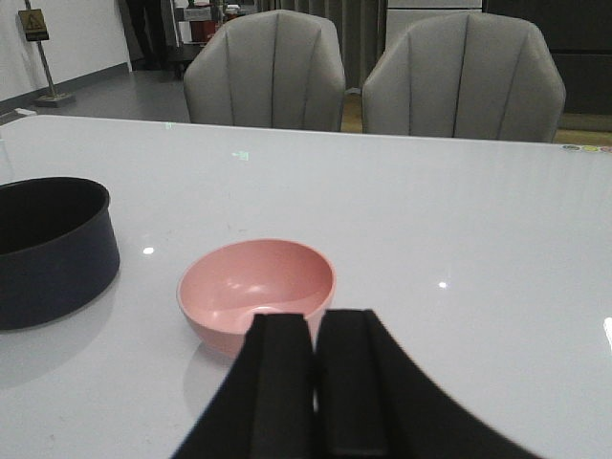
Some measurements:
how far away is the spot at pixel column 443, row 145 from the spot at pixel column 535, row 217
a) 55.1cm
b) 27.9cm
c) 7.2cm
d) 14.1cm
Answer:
b
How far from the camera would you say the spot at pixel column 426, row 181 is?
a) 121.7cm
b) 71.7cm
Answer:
b
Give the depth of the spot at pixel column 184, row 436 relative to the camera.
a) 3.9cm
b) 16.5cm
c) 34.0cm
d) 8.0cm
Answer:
c
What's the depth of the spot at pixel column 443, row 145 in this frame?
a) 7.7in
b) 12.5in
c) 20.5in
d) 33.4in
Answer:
d
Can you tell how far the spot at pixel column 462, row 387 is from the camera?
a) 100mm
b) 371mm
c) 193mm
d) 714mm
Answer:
b
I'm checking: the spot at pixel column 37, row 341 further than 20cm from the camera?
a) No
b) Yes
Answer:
b
